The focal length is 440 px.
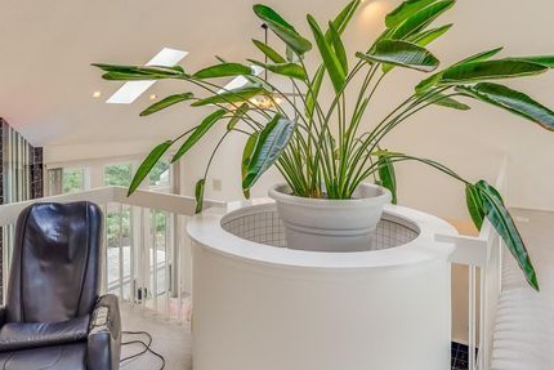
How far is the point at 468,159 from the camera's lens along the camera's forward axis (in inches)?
266

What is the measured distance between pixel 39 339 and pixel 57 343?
0.29 feet

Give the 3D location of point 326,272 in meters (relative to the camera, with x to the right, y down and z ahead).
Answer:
(0.19, 0.33, 1.66)

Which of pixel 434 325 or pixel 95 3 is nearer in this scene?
pixel 434 325

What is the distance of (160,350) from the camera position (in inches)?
110

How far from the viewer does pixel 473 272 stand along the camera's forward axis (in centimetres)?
204

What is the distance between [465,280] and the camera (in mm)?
5544

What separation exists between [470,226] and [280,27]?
17.3 feet

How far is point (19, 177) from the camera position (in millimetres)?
5335

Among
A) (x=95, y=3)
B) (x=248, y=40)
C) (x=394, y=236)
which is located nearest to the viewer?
(x=394, y=236)

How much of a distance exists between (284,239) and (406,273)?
3.66 ft

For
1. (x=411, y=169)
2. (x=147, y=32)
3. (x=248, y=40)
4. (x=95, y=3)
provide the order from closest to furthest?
(x=95, y=3) < (x=147, y=32) < (x=248, y=40) < (x=411, y=169)

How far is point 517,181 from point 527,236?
1792 mm

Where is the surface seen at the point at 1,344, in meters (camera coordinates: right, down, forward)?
(-1.33, 0.77, 2.12)

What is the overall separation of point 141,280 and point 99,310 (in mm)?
1152

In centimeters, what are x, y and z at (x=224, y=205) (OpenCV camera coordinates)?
(-32, 13, 268)

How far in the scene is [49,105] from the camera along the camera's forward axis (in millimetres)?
4987

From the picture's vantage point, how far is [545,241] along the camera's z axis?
187 inches

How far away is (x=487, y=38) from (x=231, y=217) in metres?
5.72

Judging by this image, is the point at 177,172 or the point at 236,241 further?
the point at 177,172

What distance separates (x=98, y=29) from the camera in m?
4.12

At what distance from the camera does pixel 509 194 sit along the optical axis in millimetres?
6610

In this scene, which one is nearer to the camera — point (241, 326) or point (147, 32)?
point (241, 326)
